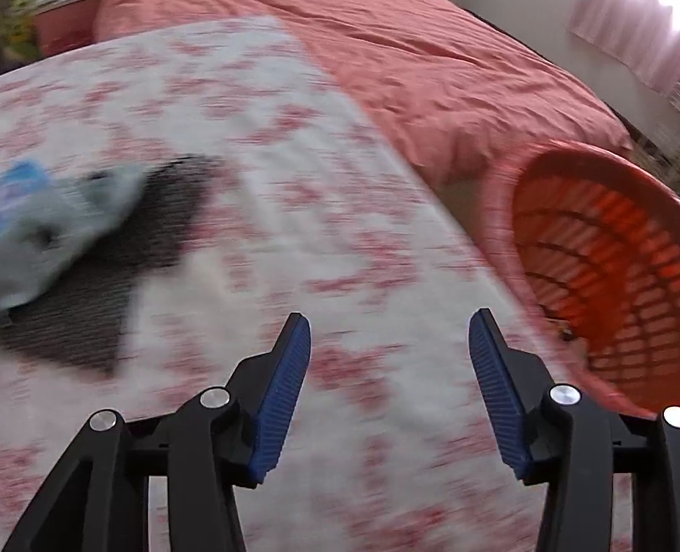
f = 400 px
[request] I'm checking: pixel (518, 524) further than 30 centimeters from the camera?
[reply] No.
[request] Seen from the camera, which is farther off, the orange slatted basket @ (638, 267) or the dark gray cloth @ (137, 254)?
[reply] The orange slatted basket.
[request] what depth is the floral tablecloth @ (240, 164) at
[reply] 23.1 centimeters.
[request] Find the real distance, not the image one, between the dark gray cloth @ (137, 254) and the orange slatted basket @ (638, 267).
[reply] 45.3 centimeters.
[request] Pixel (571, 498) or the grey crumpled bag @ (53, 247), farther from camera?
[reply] The grey crumpled bag @ (53, 247).
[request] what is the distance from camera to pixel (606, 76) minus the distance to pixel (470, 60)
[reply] 86.1 centimeters.
